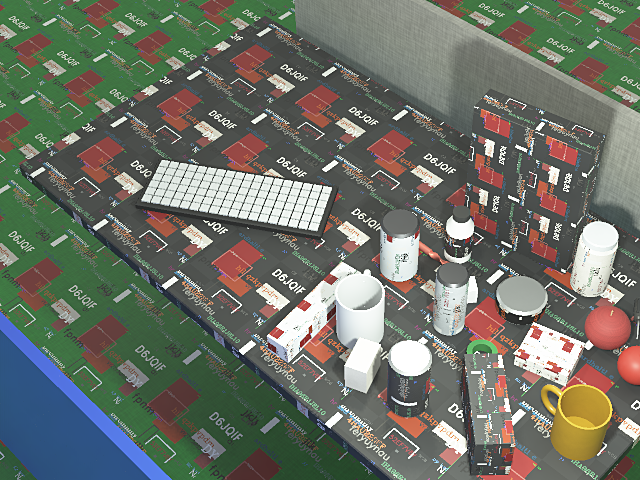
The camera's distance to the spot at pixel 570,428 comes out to 152 cm.
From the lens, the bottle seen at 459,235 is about 178 cm away.
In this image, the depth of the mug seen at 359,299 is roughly 174 cm.
